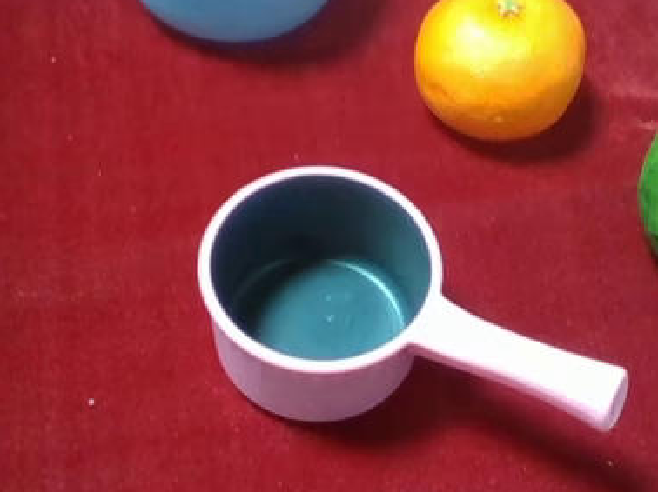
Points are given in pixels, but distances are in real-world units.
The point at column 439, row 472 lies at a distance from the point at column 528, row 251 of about 112 millimetres.
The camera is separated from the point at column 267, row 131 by 490 millimetres.
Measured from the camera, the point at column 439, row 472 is 404 millimetres away.
